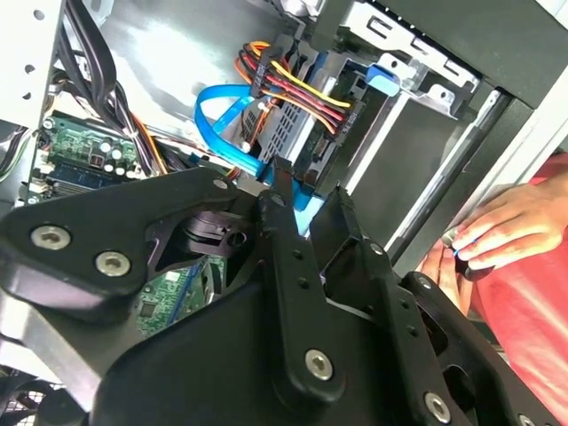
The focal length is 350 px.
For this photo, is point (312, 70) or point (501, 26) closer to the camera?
point (501, 26)
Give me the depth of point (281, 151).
21.2 cm
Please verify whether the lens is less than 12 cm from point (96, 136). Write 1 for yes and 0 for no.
0
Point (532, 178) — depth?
48.4 cm
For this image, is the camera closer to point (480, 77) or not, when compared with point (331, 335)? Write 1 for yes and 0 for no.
0
